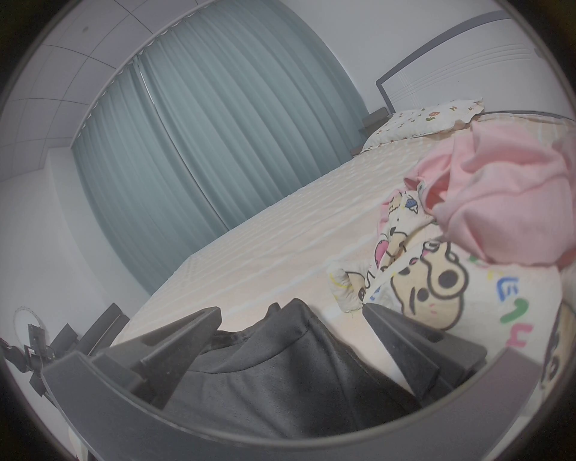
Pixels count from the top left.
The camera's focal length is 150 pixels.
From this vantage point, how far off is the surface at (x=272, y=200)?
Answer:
135 cm
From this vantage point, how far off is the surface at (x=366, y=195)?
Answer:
32 cm
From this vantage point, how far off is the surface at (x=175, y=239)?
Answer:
141 cm
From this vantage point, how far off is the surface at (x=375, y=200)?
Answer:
28 cm
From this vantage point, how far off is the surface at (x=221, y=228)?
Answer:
140 cm
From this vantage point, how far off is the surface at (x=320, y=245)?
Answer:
26 cm
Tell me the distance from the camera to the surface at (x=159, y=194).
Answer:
125 cm
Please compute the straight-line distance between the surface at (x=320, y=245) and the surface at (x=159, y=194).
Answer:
170 cm
